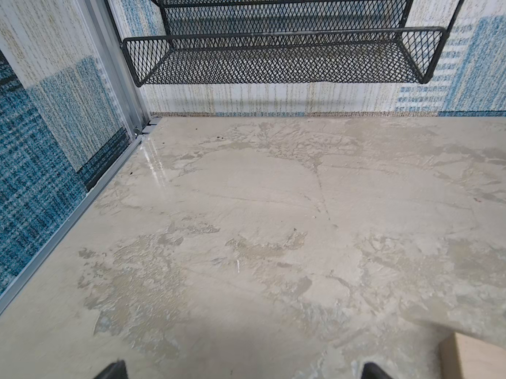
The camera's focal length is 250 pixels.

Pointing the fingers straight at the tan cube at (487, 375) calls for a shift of 0.131 m right and 0.043 m down.
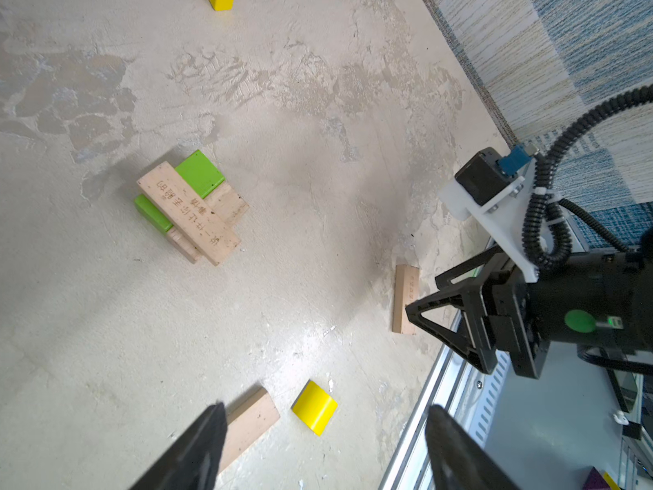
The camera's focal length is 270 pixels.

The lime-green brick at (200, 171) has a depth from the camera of 0.219 m.
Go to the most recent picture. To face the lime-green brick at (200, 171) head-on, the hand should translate 0.098 m left and 0.032 m up.
